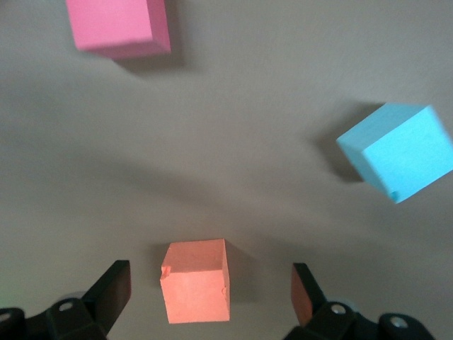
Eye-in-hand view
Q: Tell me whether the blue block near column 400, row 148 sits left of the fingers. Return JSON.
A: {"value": false}
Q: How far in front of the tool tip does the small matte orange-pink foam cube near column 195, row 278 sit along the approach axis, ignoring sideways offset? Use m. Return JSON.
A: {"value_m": 0.092}
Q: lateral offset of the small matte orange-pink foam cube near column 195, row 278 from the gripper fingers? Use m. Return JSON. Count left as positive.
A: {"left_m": 0.021}
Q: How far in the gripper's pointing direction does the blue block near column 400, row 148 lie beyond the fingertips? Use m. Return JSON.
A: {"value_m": 0.055}
